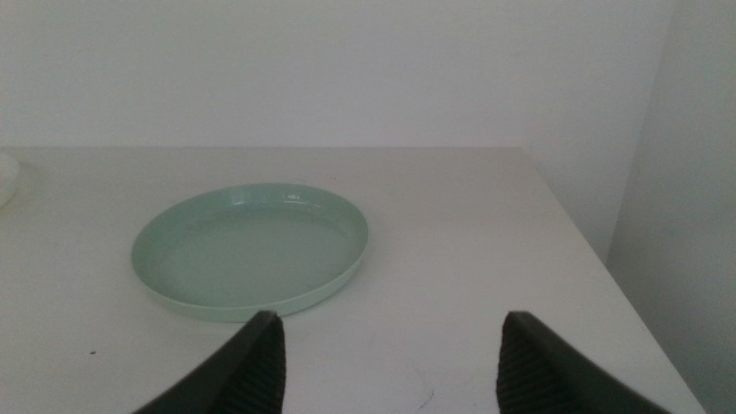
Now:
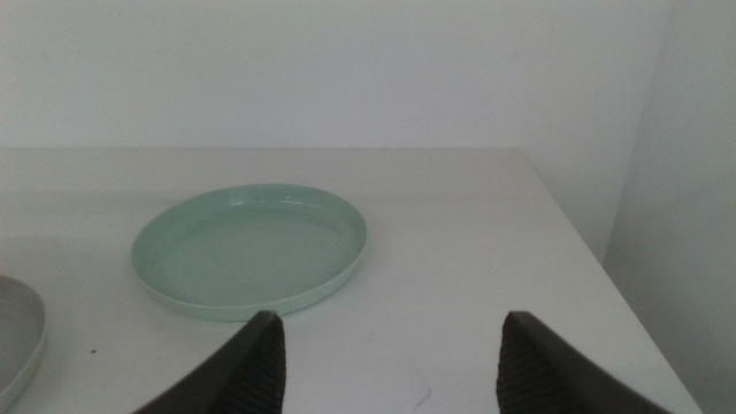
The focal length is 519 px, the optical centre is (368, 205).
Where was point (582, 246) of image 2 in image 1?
[585, 246]
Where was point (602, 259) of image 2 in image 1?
[604, 258]
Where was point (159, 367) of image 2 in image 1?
[159, 368]
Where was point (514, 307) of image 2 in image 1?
[515, 307]
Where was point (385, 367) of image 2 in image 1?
[387, 368]
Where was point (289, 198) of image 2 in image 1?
[290, 198]
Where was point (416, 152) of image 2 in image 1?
[418, 151]
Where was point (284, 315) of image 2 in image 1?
[285, 316]
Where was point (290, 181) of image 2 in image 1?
[291, 180]
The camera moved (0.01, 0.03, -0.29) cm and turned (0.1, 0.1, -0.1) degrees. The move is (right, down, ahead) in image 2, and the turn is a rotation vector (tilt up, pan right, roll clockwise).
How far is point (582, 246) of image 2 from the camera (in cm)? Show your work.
Same point in image 1: (585, 246)
Lens distortion: small
Without the rotation = (585, 246) rotated by (-0.1, -0.1, 0.1) degrees = (584, 247)
Parallax in x = 584 − 582 = 2 px, too small to triangulate
Estimated depth ≈ 45.6 cm
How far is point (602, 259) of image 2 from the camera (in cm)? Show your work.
Same point in image 1: (604, 258)
Lens distortion: small
Without the rotation = (604, 258) rotated by (-0.1, -0.1, 0.1) degrees = (603, 259)
Parallax in x = 603 − 602 = 1 px, too small to triangulate
Estimated depth ≈ 72.8 cm
